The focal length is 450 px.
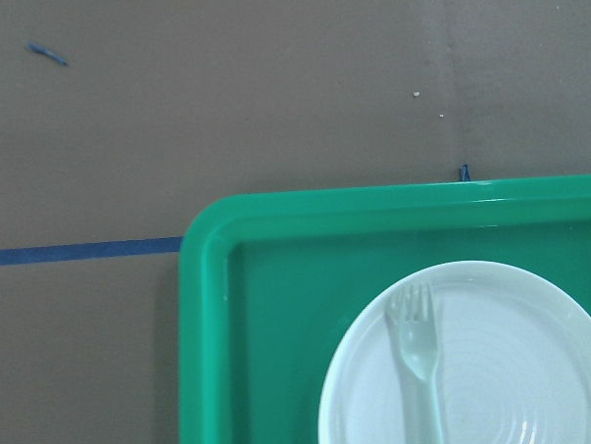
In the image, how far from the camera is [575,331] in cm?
27.8

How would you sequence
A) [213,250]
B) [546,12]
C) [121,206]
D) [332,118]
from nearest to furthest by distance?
1. [213,250]
2. [121,206]
3. [332,118]
4. [546,12]

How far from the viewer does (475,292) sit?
28.4cm

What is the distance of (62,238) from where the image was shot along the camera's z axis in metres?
0.285

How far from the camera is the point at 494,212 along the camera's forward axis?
28.6cm

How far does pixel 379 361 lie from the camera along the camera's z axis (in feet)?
0.904

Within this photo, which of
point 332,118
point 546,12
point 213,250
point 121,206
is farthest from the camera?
point 546,12

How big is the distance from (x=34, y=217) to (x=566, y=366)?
1.127 ft

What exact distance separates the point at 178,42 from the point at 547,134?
26.4 centimetres

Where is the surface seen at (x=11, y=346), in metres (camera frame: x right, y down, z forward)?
(-0.172, 0.075, 0.272)

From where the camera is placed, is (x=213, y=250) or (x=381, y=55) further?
(x=381, y=55)

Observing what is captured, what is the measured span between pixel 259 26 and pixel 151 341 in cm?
22.2

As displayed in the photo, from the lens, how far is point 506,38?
12.98 inches

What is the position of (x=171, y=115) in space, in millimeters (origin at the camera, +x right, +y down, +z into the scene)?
(-83, -71, 303)

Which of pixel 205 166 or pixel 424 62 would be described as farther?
pixel 424 62

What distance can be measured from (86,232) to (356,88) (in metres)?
0.203

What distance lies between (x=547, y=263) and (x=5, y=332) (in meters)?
0.346

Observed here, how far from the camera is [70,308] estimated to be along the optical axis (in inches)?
10.97

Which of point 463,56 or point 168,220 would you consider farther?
point 463,56

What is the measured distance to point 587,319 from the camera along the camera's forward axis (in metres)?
0.273

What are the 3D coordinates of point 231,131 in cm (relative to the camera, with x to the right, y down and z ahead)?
(-4.3, -6.0, 30.4)

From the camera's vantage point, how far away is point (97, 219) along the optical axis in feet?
0.945

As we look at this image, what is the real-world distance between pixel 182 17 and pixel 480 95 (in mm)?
215
